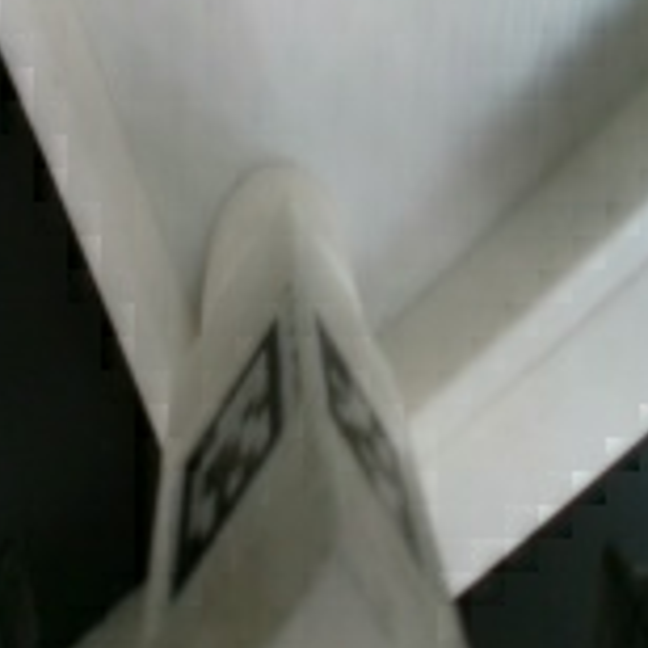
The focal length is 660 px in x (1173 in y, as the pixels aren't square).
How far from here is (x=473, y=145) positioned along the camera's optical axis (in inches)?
6.00

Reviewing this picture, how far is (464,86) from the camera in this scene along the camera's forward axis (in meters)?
0.149

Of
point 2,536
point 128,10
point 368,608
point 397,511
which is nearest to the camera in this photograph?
point 368,608

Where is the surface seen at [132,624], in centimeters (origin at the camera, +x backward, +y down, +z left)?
(-16.0, 4.1, 4.6)

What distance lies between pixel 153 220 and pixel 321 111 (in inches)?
1.58

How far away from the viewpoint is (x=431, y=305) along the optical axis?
0.154m

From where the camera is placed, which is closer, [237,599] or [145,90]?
[237,599]

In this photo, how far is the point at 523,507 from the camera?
144 mm

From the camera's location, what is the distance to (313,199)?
0.464 ft

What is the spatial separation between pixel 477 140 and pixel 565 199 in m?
0.020

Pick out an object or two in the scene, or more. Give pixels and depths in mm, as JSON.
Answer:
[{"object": "leg", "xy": [296, 431], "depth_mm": 80}]

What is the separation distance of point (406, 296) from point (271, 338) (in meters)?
0.075

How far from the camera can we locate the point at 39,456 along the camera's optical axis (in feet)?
0.512

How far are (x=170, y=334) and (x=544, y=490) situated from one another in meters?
0.080

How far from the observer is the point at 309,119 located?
0.480ft

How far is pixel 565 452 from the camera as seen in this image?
0.465 feet

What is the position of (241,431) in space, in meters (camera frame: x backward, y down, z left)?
(-0.079, 0.007, 0.010)

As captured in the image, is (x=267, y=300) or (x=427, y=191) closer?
(x=267, y=300)
